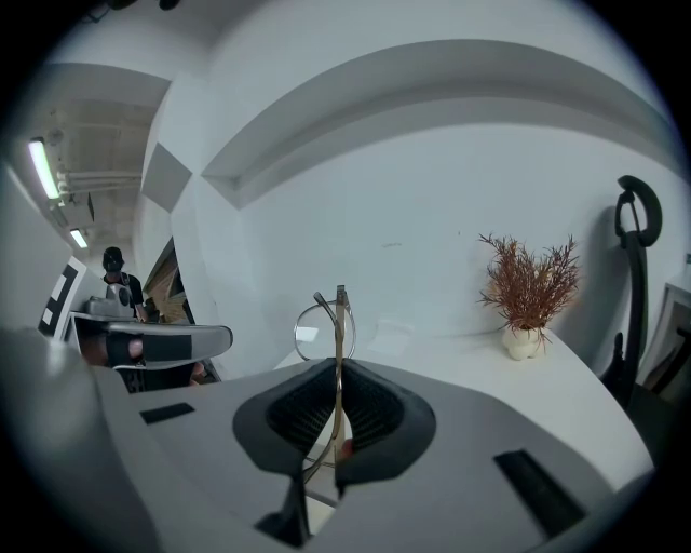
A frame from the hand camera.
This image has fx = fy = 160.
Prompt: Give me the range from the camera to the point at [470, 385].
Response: 9.5 inches

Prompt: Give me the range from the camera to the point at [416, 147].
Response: 13.1 inches

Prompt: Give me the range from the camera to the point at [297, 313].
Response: 23.4 inches

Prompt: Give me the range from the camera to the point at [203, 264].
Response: 18.7 inches

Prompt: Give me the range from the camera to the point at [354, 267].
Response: 18.5 inches

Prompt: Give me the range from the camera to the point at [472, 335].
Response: 14.9 inches

